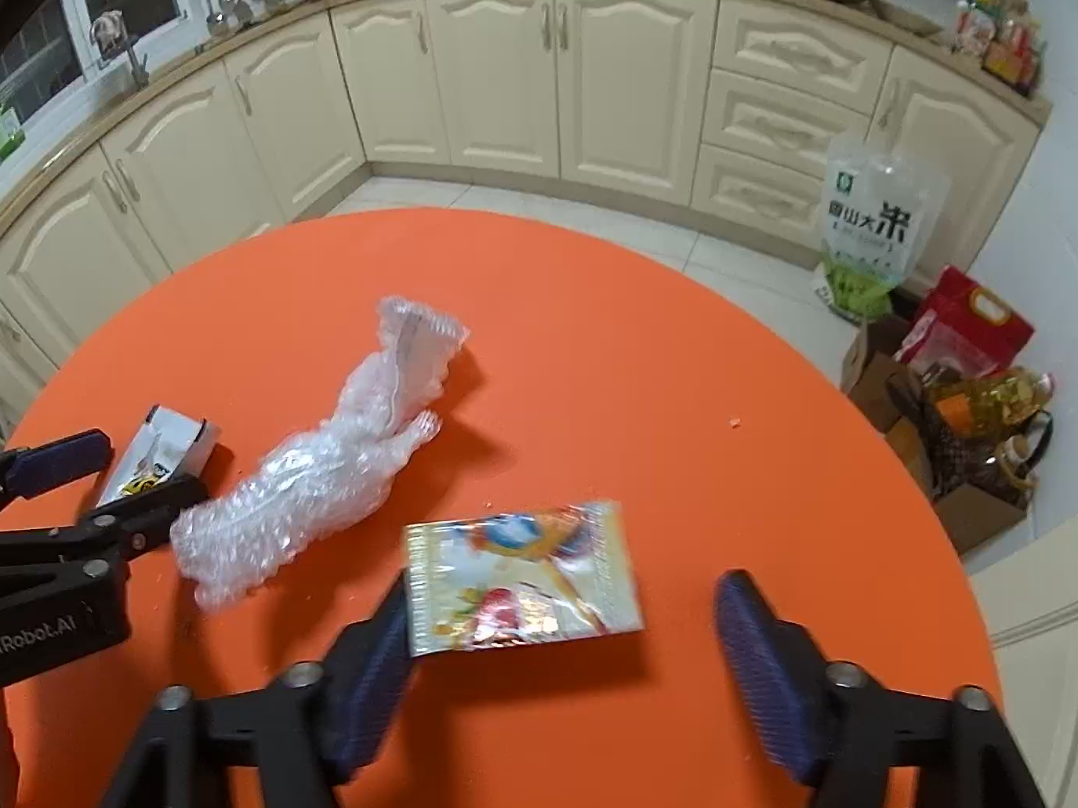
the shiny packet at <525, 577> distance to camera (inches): 3.8
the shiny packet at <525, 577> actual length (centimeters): 4.7
